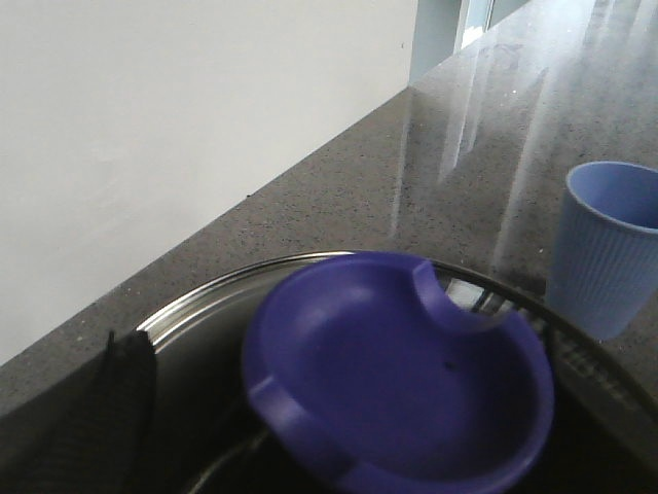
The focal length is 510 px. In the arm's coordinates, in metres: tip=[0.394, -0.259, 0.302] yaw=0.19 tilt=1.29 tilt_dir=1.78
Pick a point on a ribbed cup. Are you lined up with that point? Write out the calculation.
Ribbed cup: at (604, 270)
Where the gripper would land, going straight down: (327, 370)
Offset right in the picture ≈ 0.171 m
Offset up in the picture ≈ 0.168 m
Picture right, in the arm's axes = (cos(yaw), sin(yaw)) = (cos(0.19), sin(0.19)) = (0.982, 0.189)
Picture up, in the arm's axes = (-sin(yaw), cos(yaw)) = (-0.189, 0.982)
Move = offset right · picture right + offset up · picture up = 0.171 · (0.982, 0.189) + 0.168 · (-0.189, 0.982) = (0.136, 0.197) m
Target = tip + move = (0.394, -0.259) + (0.136, 0.197) = (0.530, -0.062) m
Length of the move = √(0.136² + 0.197²) = 0.239 m
Lined up (within 0.02 m)? 0.239 ≥ 0.02, so no
